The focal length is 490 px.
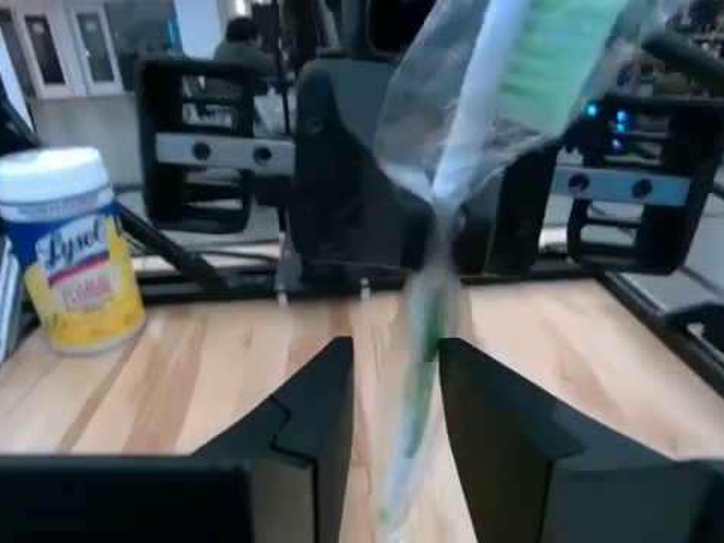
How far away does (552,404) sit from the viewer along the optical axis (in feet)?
0.241

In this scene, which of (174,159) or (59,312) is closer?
(174,159)

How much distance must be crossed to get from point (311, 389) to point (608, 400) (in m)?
0.452

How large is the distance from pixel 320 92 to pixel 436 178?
0.218 feet

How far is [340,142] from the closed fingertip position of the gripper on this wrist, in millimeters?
65

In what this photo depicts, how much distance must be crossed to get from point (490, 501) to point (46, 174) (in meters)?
0.529

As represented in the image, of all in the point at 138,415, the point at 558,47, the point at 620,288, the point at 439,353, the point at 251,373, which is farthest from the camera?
the point at 620,288

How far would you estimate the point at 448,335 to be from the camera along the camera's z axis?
0.354 feet

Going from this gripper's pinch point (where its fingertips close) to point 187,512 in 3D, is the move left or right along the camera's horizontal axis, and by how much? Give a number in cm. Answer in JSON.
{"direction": "left", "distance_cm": 2.1}

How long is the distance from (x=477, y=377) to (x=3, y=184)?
54.1 centimetres

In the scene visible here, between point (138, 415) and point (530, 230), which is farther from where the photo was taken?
point (138, 415)

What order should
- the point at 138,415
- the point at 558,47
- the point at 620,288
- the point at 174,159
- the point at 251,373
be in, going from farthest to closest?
the point at 620,288 → the point at 251,373 → the point at 138,415 → the point at 174,159 → the point at 558,47

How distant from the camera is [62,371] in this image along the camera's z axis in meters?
0.516

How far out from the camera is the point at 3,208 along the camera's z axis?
474mm

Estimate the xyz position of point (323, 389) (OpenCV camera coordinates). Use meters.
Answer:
(-0.006, 0.019, 0.077)

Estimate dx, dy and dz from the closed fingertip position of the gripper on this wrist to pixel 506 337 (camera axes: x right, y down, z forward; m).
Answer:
(0.151, 0.054, 0.437)

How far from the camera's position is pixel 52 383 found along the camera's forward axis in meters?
0.498

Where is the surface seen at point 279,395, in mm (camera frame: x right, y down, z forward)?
(-13, 19, 75)

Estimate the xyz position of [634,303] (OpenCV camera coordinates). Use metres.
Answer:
(0.319, 0.038, 0.578)

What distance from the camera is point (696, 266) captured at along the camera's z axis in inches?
100.62

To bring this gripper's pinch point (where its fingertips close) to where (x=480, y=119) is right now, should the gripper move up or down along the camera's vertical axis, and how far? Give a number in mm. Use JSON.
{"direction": "up", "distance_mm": 42}

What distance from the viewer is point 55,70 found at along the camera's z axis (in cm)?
439.1

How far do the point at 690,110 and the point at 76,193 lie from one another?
50.8 cm

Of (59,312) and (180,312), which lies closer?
(59,312)

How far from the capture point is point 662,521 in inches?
1.63

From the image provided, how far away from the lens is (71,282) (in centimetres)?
50.4

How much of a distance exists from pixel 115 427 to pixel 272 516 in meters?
0.470
